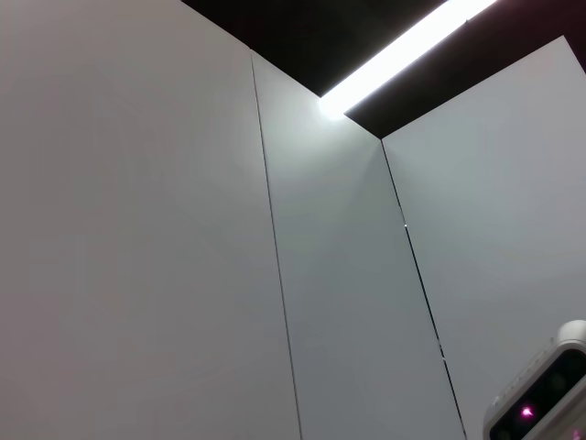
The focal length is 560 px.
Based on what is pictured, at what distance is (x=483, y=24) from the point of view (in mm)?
2763

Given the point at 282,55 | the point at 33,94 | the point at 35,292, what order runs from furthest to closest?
1. the point at 282,55
2. the point at 33,94
3. the point at 35,292

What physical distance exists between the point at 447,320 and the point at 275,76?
566 millimetres

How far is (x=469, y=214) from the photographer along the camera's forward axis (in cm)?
112.2

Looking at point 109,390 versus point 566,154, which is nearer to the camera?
point 109,390

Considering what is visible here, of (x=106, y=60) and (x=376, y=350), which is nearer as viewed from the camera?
(x=106, y=60)

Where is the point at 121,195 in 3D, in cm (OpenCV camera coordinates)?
(-17.4, -2.8, 59.0)

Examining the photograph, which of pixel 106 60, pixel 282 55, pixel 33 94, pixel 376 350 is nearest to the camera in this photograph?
pixel 33 94

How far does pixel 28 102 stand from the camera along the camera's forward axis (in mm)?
552

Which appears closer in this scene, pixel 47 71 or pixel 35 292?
pixel 35 292

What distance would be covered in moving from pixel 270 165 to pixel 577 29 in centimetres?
249.7

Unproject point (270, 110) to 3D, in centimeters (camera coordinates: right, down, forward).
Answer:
(-2.8, -19.2, 95.6)

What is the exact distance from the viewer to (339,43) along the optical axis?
3.010 meters

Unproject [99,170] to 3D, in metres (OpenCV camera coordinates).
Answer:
(-0.194, -0.053, 0.581)

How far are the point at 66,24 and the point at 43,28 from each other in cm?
3.7

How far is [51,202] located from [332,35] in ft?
8.748

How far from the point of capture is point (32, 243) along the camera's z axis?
1.596 feet

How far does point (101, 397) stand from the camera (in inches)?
18.50

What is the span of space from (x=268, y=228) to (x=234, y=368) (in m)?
0.233

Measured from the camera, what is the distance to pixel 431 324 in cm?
108.3

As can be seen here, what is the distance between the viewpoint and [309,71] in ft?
10.326

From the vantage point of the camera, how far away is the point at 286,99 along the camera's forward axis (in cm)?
102.8

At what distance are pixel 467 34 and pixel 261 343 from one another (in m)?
2.583
